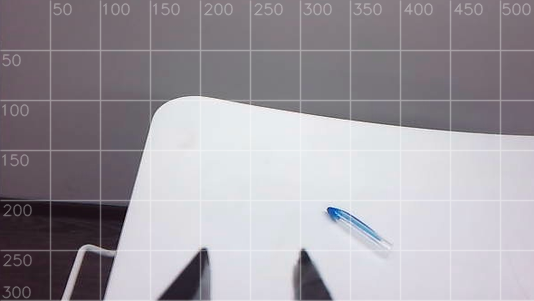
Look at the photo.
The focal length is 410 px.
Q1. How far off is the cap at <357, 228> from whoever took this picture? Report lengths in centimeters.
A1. 37

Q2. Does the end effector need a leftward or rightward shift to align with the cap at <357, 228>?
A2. right

